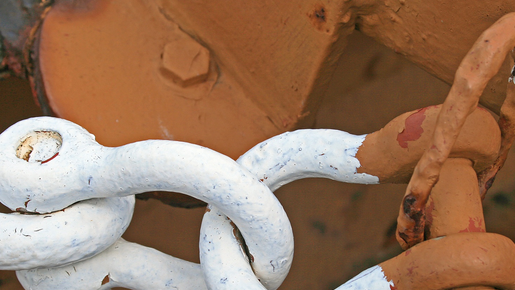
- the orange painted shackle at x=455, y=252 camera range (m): 0.26
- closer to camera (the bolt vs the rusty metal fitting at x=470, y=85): rusty metal fitting
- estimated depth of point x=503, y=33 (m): 0.25
